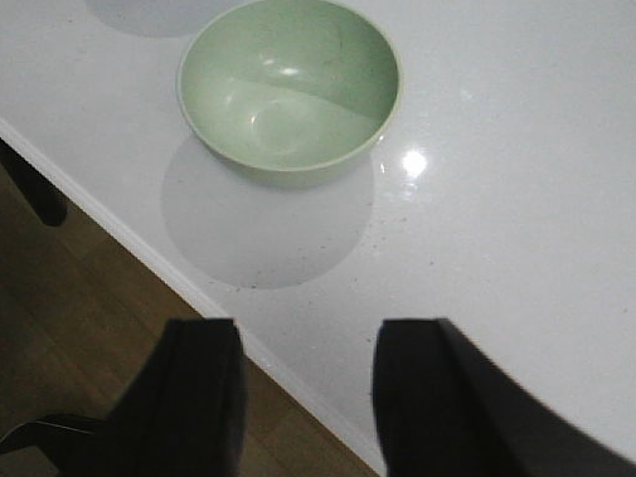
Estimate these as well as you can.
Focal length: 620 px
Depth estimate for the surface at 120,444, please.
8.0 cm

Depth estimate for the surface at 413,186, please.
39.6 cm

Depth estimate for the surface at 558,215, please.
39.0 cm

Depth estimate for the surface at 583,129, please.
41.9 cm

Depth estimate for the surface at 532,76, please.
43.8 cm

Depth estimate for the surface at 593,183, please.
40.1 cm

